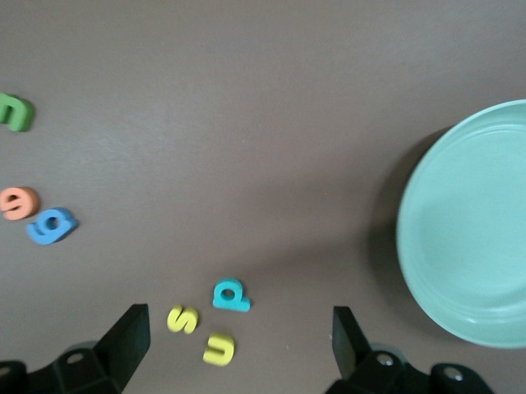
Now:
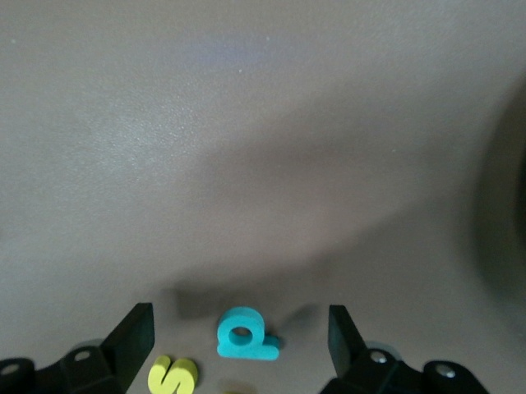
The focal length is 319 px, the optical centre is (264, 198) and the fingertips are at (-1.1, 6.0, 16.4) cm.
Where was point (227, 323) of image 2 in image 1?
[220, 286]
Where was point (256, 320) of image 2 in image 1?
[237, 285]
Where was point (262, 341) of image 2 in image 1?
[240, 299]
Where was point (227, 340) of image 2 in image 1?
[219, 297]
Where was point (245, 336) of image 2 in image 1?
[230, 295]
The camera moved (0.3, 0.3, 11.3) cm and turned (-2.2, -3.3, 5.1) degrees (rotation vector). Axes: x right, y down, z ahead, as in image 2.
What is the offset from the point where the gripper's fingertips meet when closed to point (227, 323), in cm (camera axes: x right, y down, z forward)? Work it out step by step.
In image 1: (220, 286)
Lens distortion: small
Without the rotation = (220, 286) rotated by (2.2, 3.3, -5.1) degrees = (246, 275)
Parallax in y = 275 − 323 = -48 px
Pixels from centre = 275 − 198 = 77 px
Depth = (focal length × move down − pixels from centre × move ahead) ÷ parallax = (319 × 0.3 − 77 × 11.3) ÷ (-48) = (95.7 − 870.1) ÷ (-48) = -774.4 ÷ (-48) = 16.1 cm
Right of the camera = (x − centre x) × depth ÷ focal length = (227 − 264) × 16.1 ÷ 319 = -1.9 cm
Down from the camera = (y − centre y) × depth ÷ focal length = (323 − 198) × 16.1 ÷ 319 = 6.3 cm
Offset = (right, down, depth) − fingertips = (-1.9, 6.3, 16.1) − (-1.1, 6.0, 16.4) = (-0.8, 0.3, -0.3) cm
Would the fingertips close on that exact spot? yes
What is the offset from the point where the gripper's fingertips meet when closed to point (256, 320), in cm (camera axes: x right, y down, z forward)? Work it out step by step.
In image 1: (237, 285)
Lens distortion: small
Without the rotation = (237, 285) rotated by (2.2, 3.3, -5.1) degrees = (263, 273)
Parallax in y = 273 − 320 = -47 px
Pixels from centre = 273 − 198 = 75 px
Depth = (focal length × move down − pixels from centre × move ahead) ÷ parallax = (319 × 0.3 − 75 × 11.3) ÷ (-47) = (95.7 − 847.5) ÷ (-47) = -751.8 ÷ (-47) = 16.0 cm
Right of the camera = (x − centre x) × depth ÷ focal length = (256 − 264) × 16.0 ÷ 319 = -0.4 cm
Down from the camera = (y − centre y) × depth ÷ focal length = (320 − 198) × 16.0 ÷ 319 = 6.1 cm
Offset = (right, down, depth) − fingertips = (-0.4, 6.1, 16.0) − (-1.1, 6.0, 16.4) = (0.7, 0.1, -0.4) cm
Would the fingertips close on that exact spot? yes
